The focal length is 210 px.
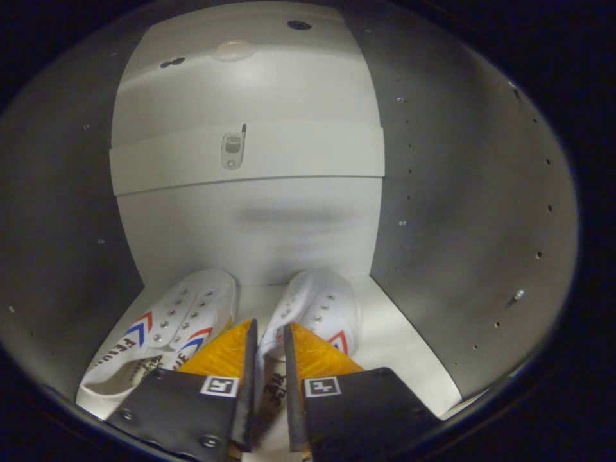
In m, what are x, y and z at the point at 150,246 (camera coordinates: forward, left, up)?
(0.216, 0.202, -0.021)

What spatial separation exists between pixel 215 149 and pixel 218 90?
0.088 m

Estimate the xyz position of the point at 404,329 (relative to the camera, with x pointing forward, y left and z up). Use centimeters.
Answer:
(18.2, -10.6, -11.5)

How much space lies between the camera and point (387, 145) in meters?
0.221

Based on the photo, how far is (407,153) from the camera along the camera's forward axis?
0.618 ft

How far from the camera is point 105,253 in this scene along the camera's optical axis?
0.157m

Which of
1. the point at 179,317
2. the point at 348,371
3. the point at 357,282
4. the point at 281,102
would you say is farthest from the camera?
the point at 357,282

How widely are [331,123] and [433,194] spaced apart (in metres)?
0.141

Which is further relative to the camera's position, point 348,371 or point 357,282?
point 357,282

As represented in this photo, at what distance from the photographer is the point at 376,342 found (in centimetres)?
16.6

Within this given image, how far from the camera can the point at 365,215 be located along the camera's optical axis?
0.261 metres

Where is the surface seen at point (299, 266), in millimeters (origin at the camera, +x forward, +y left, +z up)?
(270, 10, -53)

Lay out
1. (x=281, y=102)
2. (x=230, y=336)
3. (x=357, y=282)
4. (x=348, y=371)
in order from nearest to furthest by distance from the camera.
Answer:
(x=348, y=371) < (x=230, y=336) < (x=281, y=102) < (x=357, y=282)

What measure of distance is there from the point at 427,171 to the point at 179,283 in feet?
0.957

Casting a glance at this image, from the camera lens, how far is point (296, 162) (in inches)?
8.65

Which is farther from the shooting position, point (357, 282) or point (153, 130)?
point (357, 282)

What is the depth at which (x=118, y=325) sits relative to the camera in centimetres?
14.3

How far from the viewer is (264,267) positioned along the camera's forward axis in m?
0.260

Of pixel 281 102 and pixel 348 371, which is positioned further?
pixel 281 102

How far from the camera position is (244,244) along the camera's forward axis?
243mm

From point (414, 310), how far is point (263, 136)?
0.875 feet

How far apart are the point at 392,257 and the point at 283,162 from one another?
17.7cm

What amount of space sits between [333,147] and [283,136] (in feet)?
0.187
